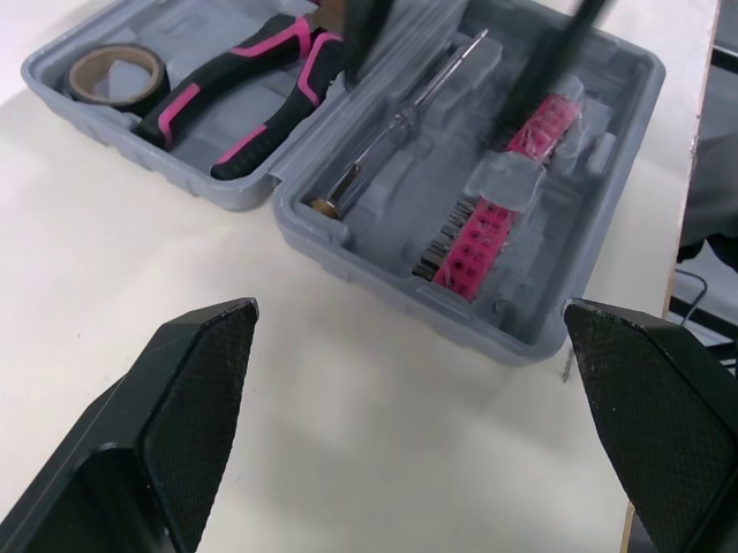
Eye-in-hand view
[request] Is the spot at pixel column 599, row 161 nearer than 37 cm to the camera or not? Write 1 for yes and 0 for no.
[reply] 1
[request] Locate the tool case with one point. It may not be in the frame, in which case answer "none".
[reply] column 381, row 271
